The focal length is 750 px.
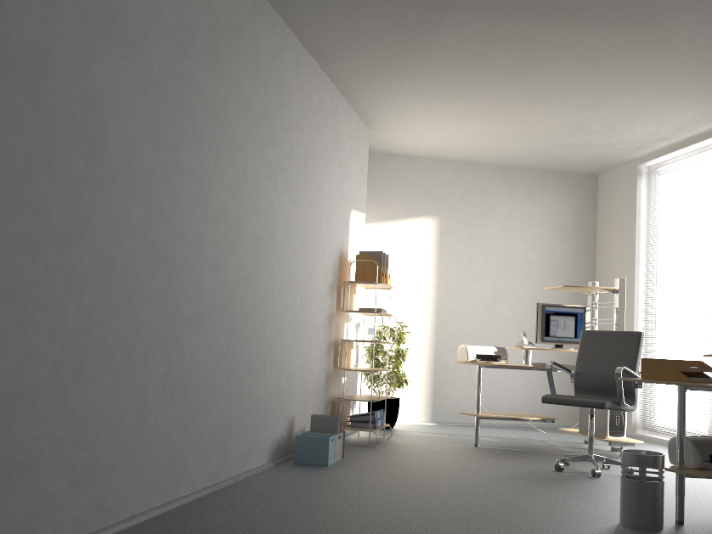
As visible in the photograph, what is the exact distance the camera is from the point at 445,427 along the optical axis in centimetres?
804

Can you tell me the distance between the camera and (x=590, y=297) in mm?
7325

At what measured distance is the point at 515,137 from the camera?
7593 mm

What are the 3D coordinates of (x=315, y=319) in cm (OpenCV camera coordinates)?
(-32, 42, 596)

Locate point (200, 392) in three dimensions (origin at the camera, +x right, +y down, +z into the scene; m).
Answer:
(-0.83, 0.67, 4.00)

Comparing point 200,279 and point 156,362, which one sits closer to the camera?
point 156,362

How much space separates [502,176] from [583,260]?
1.38 metres

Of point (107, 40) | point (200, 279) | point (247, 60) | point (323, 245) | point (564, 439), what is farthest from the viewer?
point (564, 439)

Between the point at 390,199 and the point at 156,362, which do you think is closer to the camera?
the point at 156,362

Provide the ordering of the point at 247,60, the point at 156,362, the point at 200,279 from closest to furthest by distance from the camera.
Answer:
the point at 156,362, the point at 200,279, the point at 247,60

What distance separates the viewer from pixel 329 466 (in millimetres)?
5137

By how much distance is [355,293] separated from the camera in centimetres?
690

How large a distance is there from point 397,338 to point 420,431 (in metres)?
0.97

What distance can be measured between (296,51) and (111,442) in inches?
128

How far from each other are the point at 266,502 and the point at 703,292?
17.0ft

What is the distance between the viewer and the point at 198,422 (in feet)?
13.0

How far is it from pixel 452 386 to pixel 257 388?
4.02 metres

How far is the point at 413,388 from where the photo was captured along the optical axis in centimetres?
827

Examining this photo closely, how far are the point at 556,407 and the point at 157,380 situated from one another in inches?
242

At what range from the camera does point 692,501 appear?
14.8 ft

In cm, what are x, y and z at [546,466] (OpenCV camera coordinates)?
(143, 150, 562)

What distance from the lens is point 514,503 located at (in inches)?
165

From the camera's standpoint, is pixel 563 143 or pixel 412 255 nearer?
pixel 563 143
